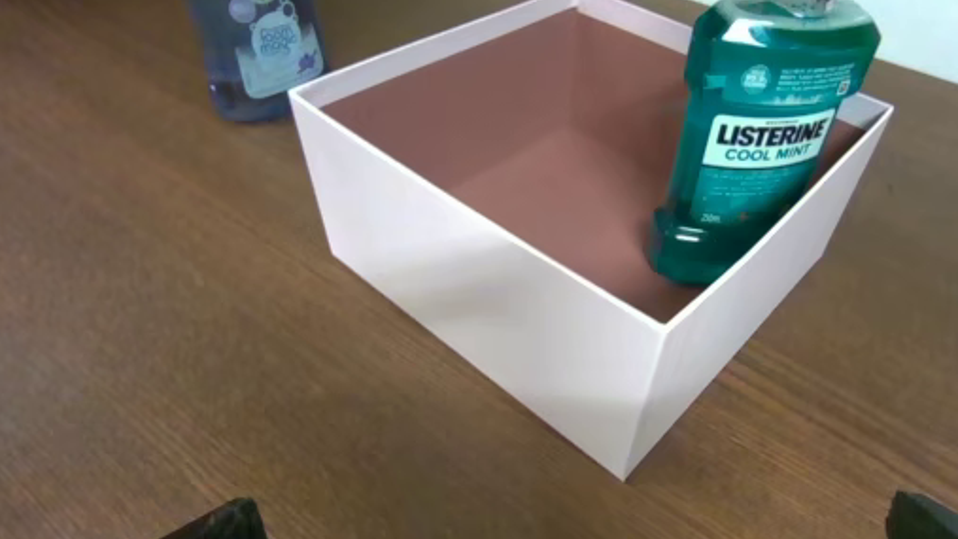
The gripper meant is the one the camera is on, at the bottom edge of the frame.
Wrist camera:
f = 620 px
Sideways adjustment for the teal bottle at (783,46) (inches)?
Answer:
3.2 inches right.
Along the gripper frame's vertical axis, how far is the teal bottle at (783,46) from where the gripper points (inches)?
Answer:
2.6 inches up.
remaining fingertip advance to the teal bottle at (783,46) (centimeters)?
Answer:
~17.9 centimeters.
